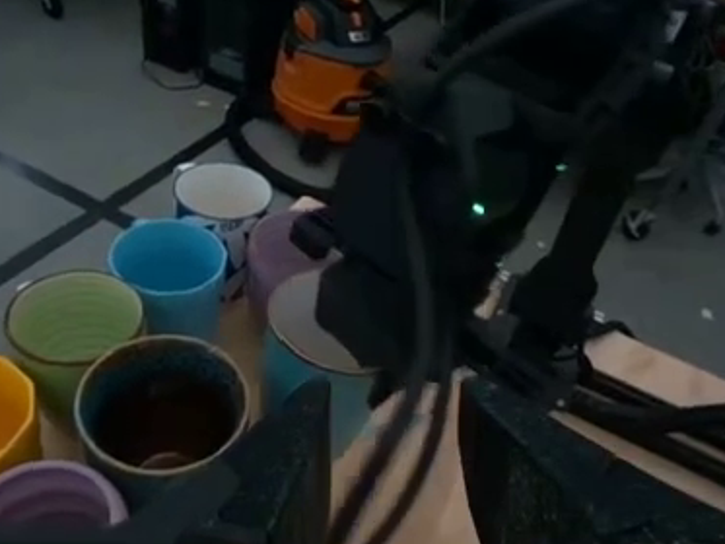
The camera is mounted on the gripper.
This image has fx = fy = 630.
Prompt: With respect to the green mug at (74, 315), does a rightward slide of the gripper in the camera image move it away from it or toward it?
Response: Away from it

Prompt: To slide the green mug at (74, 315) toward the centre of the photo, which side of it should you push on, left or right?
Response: Left

